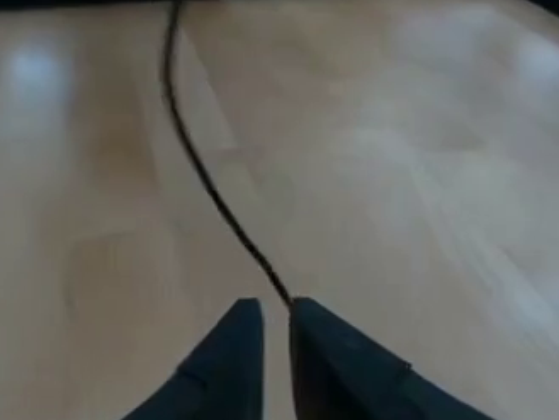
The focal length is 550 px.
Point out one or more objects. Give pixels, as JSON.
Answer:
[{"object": "thin black cord", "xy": [197, 158]}]

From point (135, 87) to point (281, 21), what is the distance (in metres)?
0.146

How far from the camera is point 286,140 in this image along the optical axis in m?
0.287

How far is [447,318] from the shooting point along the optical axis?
200 millimetres

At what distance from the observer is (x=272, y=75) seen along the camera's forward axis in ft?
1.131

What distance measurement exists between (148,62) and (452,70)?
0.638 feet

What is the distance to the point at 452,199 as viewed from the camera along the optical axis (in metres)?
0.257

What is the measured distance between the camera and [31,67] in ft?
1.095

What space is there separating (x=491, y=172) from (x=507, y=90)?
0.097m

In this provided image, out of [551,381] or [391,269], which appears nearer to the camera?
[551,381]

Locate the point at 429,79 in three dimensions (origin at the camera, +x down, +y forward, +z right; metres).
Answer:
(-0.081, 0.357, 0.092)

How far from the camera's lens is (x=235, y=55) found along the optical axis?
0.366 m

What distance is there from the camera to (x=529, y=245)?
0.777ft

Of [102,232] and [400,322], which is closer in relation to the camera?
[400,322]

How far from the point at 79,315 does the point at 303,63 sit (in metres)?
0.234

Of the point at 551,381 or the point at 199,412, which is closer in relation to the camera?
the point at 199,412

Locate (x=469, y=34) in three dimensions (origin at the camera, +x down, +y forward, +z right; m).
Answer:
(-0.126, 0.418, 0.136)

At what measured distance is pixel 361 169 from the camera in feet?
0.892
